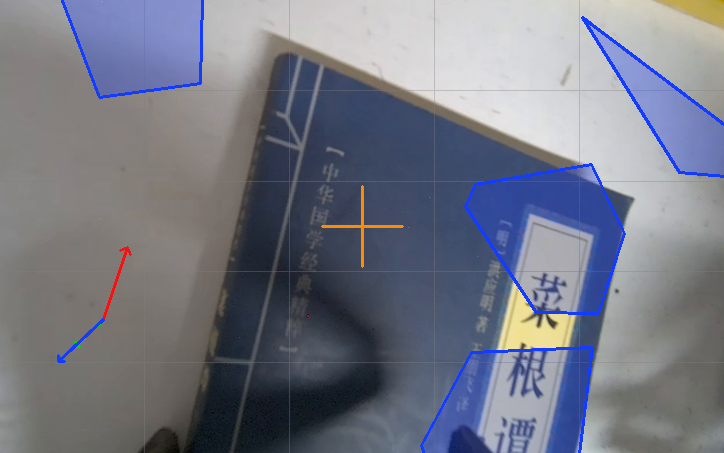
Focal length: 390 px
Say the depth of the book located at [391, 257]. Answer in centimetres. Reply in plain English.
Somewhere near 10.7 centimetres.

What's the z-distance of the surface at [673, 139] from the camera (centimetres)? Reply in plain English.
18.2 centimetres or so.

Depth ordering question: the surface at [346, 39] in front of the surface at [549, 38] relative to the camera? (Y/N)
Y.

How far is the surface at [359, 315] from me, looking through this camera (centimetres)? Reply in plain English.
I'd say 10.4 centimetres.

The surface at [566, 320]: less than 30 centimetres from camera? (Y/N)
Y.

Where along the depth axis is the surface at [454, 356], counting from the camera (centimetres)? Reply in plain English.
The depth is 12.1 centimetres.

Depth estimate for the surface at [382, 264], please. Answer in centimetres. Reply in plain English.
Approximately 10.6 centimetres.

